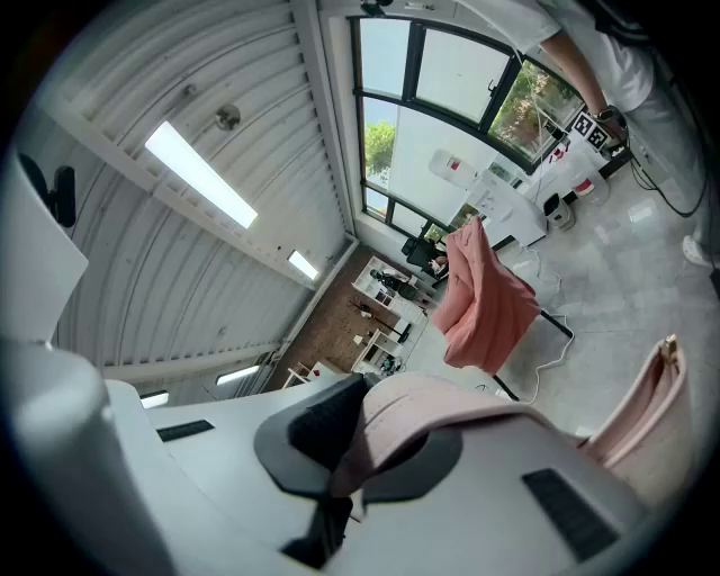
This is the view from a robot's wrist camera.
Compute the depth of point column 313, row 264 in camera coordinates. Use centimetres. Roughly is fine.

Close to 485 cm.

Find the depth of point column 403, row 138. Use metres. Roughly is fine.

I'd estimate 2.16 m.

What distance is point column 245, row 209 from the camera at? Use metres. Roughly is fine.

1.64 m from the camera.

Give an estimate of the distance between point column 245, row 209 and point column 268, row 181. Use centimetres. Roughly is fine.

That's roughly 81 cm.

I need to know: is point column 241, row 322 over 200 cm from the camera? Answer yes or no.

Yes

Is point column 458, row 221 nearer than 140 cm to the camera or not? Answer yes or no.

No

